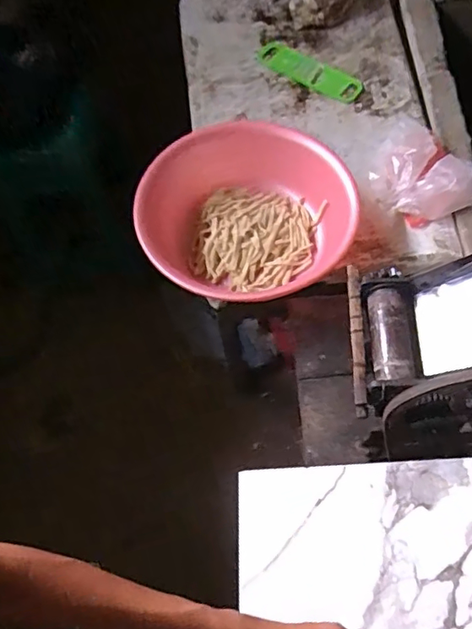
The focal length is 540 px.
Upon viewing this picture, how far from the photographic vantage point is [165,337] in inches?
67.26

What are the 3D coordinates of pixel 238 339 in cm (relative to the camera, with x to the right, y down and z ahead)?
(2.3, 9.2, 167.7)

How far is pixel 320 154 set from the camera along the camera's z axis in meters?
1.175

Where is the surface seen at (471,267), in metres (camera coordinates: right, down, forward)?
(0.343, -0.066, 0.755)

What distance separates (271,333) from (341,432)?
0.745 meters

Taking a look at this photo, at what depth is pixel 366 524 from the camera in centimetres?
61.5

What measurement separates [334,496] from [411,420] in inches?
6.82

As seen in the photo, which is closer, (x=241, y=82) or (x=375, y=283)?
(x=375, y=283)

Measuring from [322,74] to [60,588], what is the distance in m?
1.380

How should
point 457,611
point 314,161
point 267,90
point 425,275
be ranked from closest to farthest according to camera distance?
point 457,611 → point 425,275 → point 314,161 → point 267,90

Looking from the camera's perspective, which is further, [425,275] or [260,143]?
[260,143]

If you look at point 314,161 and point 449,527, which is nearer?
point 449,527

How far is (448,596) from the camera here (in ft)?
1.810

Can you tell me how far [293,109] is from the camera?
4.727 ft

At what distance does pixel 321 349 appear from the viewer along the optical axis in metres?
1.017

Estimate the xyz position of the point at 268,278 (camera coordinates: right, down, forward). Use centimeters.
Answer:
(7.7, -6.3, 114.0)

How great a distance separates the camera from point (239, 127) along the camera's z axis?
47.25 inches

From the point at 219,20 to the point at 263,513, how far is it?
1431 mm

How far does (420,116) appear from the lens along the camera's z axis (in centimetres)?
134.8

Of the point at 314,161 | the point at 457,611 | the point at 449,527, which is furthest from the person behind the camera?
the point at 314,161

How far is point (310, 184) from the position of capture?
124.0 cm

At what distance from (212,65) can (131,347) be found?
0.780 meters

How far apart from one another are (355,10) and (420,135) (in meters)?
0.577
